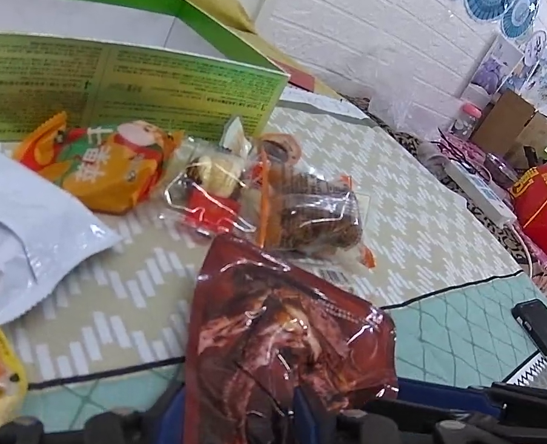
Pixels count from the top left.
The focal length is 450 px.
the spot at (303, 42) range from camera: 96 centimetres
the spot at (64, 106) depth: 24 centimetres
the spot at (163, 256) vs the spot at (3, 398) nearer camera: the spot at (3, 398)
